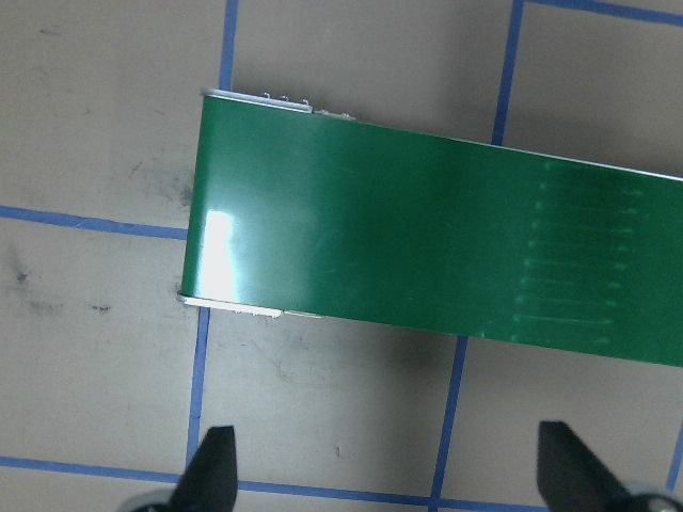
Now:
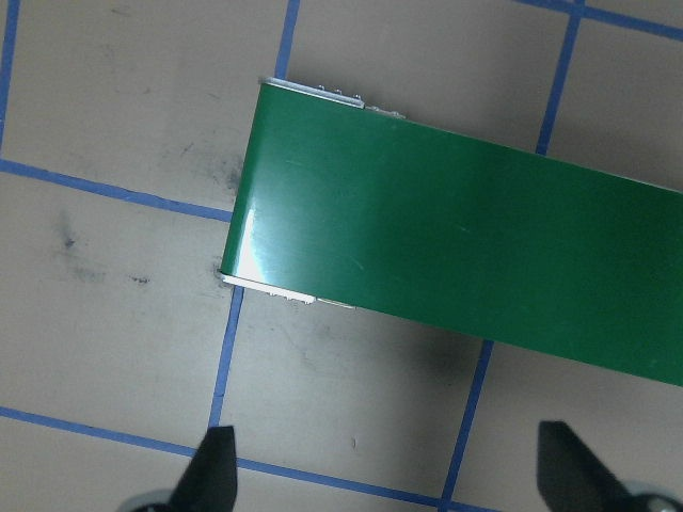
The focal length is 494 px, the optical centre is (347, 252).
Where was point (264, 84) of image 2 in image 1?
[206, 97]
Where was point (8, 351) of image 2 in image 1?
out of view
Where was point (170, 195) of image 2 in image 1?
[123, 218]
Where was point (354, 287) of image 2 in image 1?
[320, 296]
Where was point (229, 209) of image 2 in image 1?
[186, 227]
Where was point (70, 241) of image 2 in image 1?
[23, 275]
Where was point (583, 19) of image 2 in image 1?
[526, 3]
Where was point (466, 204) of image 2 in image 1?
[426, 201]
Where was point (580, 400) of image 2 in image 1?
[558, 384]
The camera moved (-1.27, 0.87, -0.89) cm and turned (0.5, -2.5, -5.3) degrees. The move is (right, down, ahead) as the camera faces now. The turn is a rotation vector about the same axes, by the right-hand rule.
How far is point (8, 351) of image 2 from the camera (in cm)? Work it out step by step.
In image 1: out of view, so can't triangulate
Depth by eye ≈ 47.5 cm
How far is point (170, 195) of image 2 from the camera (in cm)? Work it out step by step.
In image 1: (123, 218)
Lens distortion: small
Without the rotation = (123, 218) rotated by (-0.5, 2.5, 5.3) degrees = (152, 204)
Parallax in x = 152 - 170 = -18 px
Pixels from centre = 152 - 347 = -195 px
Depth = (focal length · move right - pixels from centre · move ahead) / parallax = (494 · (-1.27) - (-195) · (-0.89)) / (-18) = (-627.38 - 173.55) / (-18) = -800.93 / (-18) = 44.5 cm
